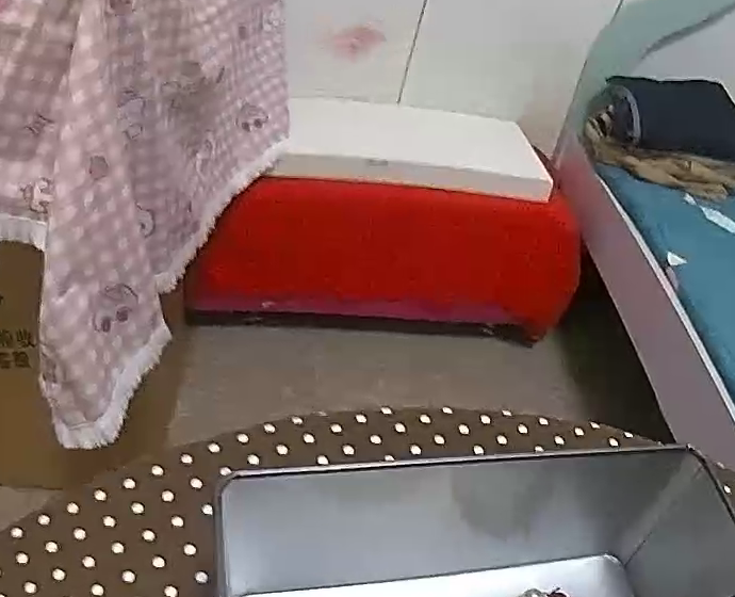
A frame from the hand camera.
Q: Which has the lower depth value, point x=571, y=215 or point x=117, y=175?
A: point x=117, y=175
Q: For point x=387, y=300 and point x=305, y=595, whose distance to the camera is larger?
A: point x=387, y=300
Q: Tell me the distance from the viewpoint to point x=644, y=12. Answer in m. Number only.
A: 1.26
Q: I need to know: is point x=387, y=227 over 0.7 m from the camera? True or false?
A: True.
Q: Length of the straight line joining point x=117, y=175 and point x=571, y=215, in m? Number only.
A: 0.89
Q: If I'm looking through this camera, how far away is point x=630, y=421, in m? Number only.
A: 1.28
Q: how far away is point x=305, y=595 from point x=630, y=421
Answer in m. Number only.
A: 1.24
